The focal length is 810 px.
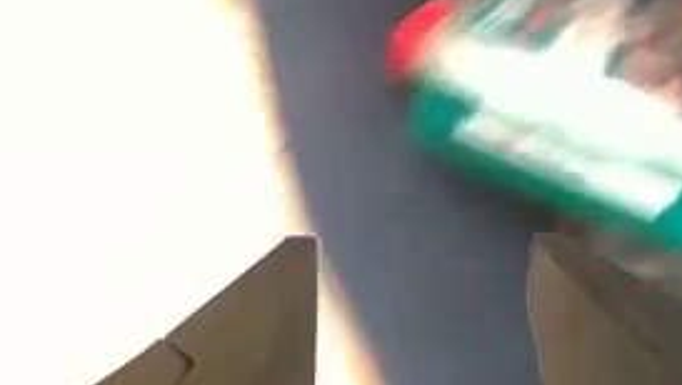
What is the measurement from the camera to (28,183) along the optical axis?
46.7 cm

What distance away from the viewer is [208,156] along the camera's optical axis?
1.521 ft

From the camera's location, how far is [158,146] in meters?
0.467

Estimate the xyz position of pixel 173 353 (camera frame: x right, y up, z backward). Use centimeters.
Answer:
(-1.5, -1.4, -7.2)

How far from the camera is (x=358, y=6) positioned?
281 millimetres

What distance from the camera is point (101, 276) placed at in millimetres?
454

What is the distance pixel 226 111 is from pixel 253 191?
51 millimetres

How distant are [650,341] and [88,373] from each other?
1.352 ft

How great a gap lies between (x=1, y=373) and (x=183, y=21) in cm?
22.2

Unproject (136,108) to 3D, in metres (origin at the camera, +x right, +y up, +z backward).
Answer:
(-0.120, 0.050, -0.472)

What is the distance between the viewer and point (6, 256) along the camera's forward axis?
460mm

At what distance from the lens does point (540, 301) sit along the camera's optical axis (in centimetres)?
10.1

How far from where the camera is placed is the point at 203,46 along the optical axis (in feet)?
1.566

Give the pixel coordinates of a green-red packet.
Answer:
(580,136)
